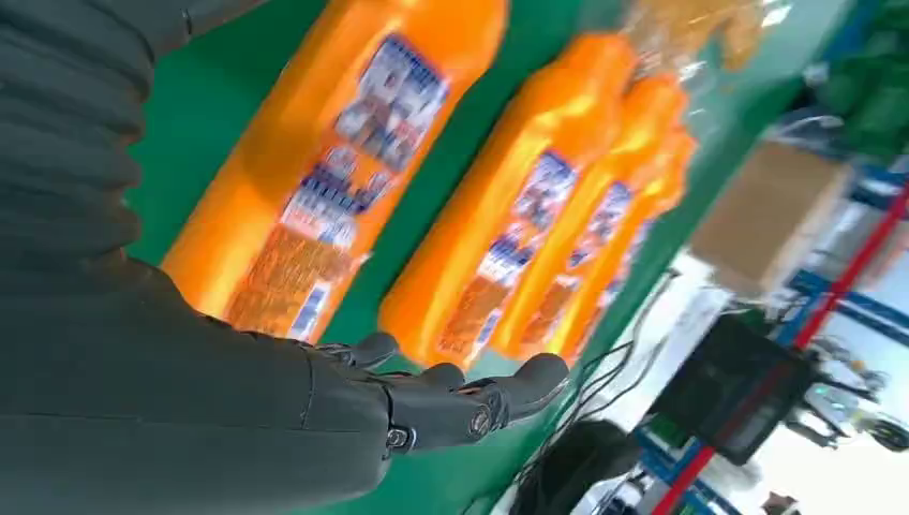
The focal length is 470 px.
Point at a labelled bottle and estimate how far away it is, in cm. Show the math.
Location: (623, 172)
Opposite edges: (517, 358), (675, 81)
Apparent size = √((675 − 517)² + (358 − 81)²) = 319 px
Real size ≈ 27.0 cm
Distance = focal length × real size ÷ apparent size = 470 × 27.0 ÷ 319 = 39.8 cm
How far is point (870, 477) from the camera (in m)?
3.099
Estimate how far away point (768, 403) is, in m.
1.680
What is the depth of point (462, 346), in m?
0.339
